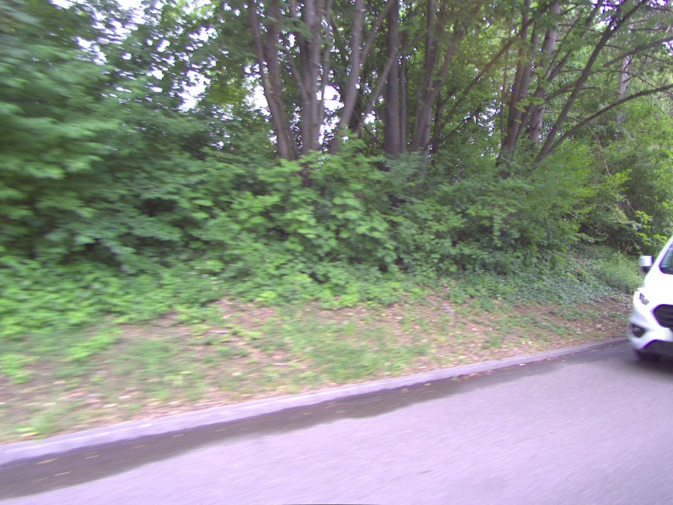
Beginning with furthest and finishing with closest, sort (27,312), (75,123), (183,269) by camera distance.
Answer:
(183,269)
(75,123)
(27,312)

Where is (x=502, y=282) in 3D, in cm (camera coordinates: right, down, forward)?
(339, 60, 852)

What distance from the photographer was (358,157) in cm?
660

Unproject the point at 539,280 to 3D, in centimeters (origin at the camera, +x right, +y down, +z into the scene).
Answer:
(457, 60, 933)

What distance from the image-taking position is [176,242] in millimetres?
5938

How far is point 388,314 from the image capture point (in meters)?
6.47

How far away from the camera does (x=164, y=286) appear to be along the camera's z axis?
5.44 metres

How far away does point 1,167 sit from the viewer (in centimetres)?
394

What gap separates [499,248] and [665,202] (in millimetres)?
8389

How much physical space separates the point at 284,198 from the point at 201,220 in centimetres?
135

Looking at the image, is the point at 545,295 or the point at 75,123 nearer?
the point at 75,123

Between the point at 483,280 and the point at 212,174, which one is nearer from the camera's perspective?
the point at 212,174

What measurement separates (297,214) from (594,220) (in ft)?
35.7

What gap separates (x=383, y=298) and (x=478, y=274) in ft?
9.24

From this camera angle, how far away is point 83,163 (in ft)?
13.4

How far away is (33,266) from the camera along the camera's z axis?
476cm

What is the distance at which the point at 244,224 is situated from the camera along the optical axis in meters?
6.35

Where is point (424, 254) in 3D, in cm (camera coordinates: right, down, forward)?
(176, 4, 835)

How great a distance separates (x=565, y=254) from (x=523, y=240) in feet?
4.26

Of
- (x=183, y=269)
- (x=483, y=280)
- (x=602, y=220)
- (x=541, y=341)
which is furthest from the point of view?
(x=602, y=220)

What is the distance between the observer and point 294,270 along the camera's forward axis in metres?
6.21

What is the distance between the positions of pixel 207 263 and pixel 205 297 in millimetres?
525

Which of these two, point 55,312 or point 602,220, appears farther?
point 602,220
